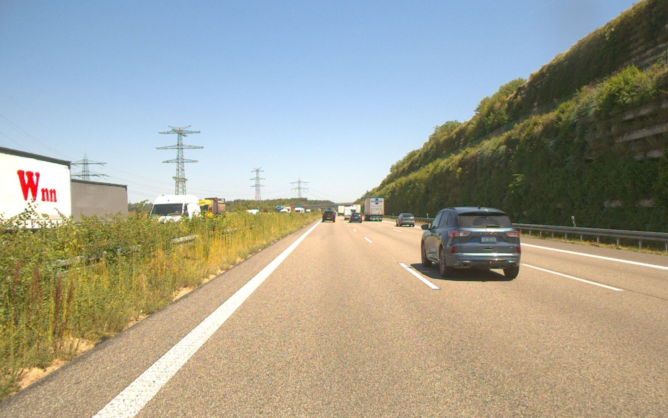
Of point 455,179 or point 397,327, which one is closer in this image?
point 397,327

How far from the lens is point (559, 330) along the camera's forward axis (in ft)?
24.9

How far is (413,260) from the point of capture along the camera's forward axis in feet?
61.2

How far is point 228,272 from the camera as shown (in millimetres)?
14468

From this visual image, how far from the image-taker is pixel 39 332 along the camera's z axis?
6217 mm

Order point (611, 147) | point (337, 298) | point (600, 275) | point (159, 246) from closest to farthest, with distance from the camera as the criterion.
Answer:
1. point (337, 298)
2. point (159, 246)
3. point (600, 275)
4. point (611, 147)

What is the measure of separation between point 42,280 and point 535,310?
22.9ft

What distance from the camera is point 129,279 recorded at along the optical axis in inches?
389

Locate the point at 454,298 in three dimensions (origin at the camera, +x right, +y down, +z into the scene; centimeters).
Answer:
(218, 154, 1036)

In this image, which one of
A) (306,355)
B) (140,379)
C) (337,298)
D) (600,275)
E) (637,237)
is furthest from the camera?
(637,237)

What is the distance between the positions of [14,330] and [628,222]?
104 ft

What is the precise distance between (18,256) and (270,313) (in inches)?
136

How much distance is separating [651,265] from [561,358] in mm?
13042

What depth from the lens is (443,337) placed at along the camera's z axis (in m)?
7.07

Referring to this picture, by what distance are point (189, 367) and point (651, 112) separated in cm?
3217

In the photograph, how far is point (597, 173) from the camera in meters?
35.5

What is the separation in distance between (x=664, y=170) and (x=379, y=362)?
26963 mm

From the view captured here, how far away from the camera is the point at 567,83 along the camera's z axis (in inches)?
2205

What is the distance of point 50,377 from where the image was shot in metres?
5.28

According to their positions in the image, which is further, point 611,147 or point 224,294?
point 611,147

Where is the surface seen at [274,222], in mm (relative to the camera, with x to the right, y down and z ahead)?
(-3831, 850, 37079)

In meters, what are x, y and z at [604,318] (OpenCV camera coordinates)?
(3.99, 1.54, 8.44)

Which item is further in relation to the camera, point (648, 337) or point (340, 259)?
point (340, 259)
